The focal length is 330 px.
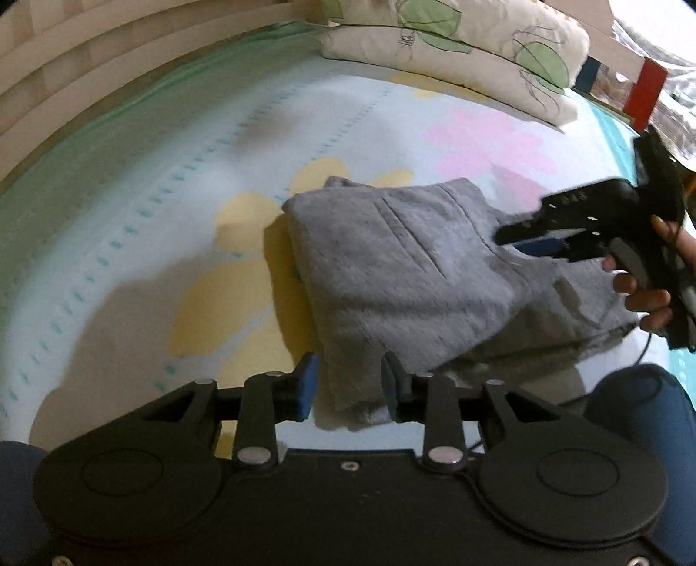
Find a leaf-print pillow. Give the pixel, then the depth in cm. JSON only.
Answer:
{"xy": [457, 48], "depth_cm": 53.0}

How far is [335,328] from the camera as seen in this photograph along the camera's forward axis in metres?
0.218

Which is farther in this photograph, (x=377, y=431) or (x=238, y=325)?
(x=238, y=325)

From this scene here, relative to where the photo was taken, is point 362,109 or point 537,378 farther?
point 362,109

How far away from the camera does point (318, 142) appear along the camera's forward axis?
1.376 feet

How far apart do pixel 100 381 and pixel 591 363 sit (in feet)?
1.470

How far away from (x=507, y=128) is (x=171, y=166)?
22.19 inches

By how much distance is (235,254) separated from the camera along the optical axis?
300mm

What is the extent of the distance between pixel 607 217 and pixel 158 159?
0.534 meters

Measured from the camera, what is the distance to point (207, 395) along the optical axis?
0.087m

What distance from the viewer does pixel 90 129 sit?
462 millimetres

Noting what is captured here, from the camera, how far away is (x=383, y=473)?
58 mm

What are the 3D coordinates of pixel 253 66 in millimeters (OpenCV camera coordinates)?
(-231, -527, 619)

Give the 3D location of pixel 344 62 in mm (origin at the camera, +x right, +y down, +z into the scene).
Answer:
(-19, -542, 646)

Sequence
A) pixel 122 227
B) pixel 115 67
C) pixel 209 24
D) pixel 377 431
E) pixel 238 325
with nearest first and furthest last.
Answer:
pixel 377 431 < pixel 238 325 < pixel 122 227 < pixel 115 67 < pixel 209 24

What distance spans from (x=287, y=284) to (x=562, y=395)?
0.261 meters

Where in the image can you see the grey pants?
(418, 270)

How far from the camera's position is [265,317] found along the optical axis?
0.869 feet

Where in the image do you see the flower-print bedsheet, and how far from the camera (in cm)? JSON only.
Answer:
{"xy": [152, 218], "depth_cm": 32.2}

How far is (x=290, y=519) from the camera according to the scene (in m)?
0.046
